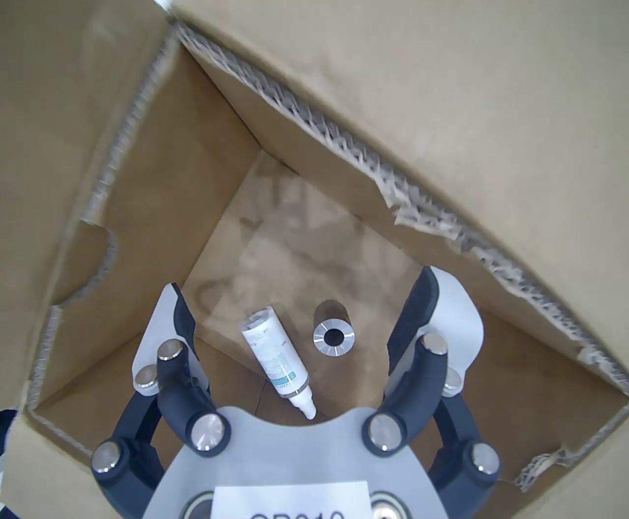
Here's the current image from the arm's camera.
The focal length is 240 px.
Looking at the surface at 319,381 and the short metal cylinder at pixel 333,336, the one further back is the surface at 319,381.
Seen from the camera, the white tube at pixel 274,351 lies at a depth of 24 centimetres.
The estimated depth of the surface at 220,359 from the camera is 28 centimetres.
